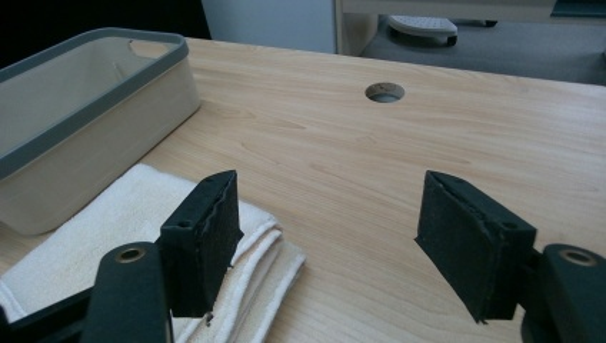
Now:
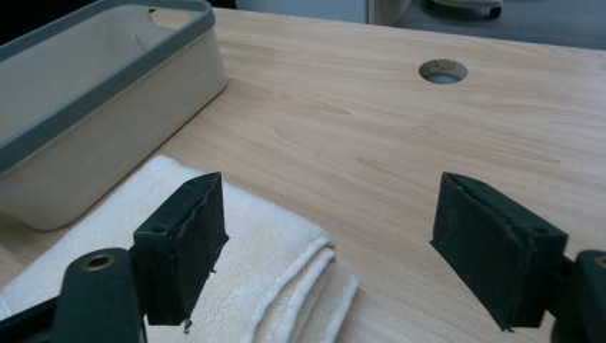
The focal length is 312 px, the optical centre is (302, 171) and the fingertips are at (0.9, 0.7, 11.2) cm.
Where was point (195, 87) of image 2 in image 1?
[171, 108]
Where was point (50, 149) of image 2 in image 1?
[43, 160]
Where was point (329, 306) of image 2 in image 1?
[277, 275]
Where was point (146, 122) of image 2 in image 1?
[127, 138]
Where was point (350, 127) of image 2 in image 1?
[305, 140]
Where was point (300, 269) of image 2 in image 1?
[253, 244]
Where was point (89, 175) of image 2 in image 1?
[75, 184]
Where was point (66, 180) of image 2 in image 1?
[54, 188]
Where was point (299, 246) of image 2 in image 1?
[253, 226]
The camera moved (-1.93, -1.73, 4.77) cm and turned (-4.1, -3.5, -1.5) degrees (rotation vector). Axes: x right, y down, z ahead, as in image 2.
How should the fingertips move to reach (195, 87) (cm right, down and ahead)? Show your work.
Match in image 1: (171, 108)
Lens distortion: small
Corrected for the turn = (171, 108) rotated by (4.1, 3.5, 1.5) degrees = (193, 83)
Shift in y = 83 - 87 = -4 px, too small to triangulate
Depth ~ 32.7 cm
Right of the camera = (x - centre x) * depth / focal length = (195 - 302) * 32.7 / 312 = -11.2 cm
Down from the camera = (y - centre y) * depth / focal length = (87 - 171) * 32.7 / 312 = -8.8 cm
Offset = (right, down, depth) - fingertips = (-11.2, -8.8, 32.7) - (0.9, 0.7, 11.2) = (-12.1, -9.5, 21.5) cm
Between the fingers? no
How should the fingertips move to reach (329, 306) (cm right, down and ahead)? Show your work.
Match in image 1: (277, 275)
Lens distortion: small
Corrected for the turn = (277, 275) rotated by (4.1, 3.5, 1.5) degrees = (294, 250)
Shift in y = 250 - 306 = -56 px
Pixels from centre = 250 - 171 = 79 px
Depth = (focal length * move down - pixels from centre * move ahead) / shift = (312 * (-1.73) - 79 * 4.77) / (-56) = (-539.76 - 376.83) / (-56) = -916.59 / (-56) = 16.4 cm
Right of the camera = (x - centre x) * depth / focal length = (329 - 302) * 16.4 / 312 = 1.4 cm
Down from the camera = (y - centre y) * depth / focal length = (306 - 171) * 16.4 / 312 = 7.1 cm
Offset = (right, down, depth) - fingertips = (1.4, 7.1, 16.4) - (0.9, 0.7, 11.2) = (0.5, 6.4, 5.2) cm
Between the fingers? no
